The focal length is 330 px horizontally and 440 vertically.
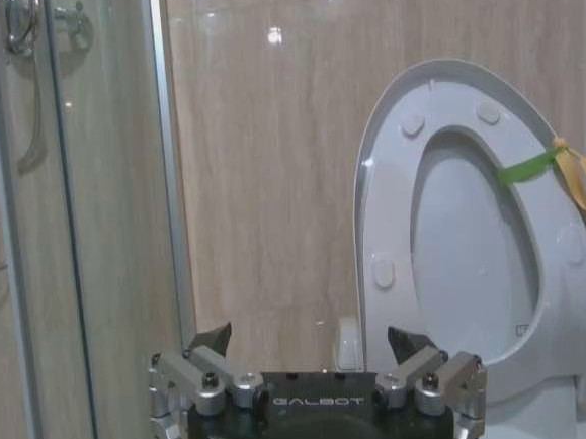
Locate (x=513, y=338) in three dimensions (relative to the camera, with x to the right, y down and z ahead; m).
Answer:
(0.387, 0.157, 0.564)

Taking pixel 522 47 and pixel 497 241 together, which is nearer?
pixel 497 241

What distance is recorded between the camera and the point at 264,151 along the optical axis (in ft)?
2.867

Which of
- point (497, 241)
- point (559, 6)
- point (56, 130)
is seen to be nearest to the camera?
point (56, 130)

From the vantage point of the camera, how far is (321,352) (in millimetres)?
865

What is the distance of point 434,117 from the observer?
23.21 inches

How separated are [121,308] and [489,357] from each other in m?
0.684

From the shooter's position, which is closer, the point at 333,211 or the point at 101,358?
the point at 101,358

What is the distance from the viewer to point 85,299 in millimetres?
527

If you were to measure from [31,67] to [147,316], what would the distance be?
16.39 inches

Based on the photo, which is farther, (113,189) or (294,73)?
(294,73)

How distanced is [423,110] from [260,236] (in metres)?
0.465

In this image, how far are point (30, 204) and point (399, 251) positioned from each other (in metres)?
0.548

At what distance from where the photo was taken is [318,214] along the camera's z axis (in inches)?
34.17

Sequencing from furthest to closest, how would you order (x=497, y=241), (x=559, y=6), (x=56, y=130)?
(x=559, y=6) → (x=497, y=241) → (x=56, y=130)

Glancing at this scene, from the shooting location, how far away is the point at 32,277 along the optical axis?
1.502 feet

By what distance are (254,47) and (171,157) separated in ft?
0.999

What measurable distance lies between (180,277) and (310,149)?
1.388 feet

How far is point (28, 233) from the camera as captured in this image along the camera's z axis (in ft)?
1.489

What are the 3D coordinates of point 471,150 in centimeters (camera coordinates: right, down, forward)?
(32.3, -9.4, 59.3)

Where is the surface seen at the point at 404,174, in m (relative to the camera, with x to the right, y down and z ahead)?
(0.193, -0.058, 0.572)

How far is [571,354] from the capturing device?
50.4 cm

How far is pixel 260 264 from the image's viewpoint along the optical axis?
876mm
